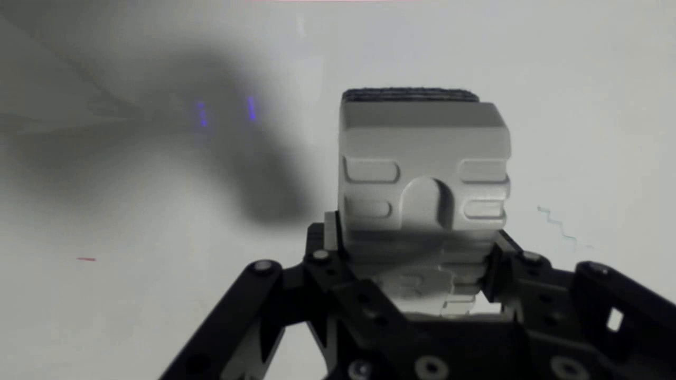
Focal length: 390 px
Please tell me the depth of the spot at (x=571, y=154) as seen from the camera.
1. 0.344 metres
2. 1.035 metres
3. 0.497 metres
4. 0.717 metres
1
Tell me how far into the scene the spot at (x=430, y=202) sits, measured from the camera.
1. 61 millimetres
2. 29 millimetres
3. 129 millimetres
3
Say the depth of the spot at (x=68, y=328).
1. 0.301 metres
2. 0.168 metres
1
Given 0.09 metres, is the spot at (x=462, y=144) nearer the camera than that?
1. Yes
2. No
2
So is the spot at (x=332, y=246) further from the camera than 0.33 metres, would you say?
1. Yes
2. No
2
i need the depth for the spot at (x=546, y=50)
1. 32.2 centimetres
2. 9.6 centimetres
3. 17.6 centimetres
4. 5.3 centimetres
1
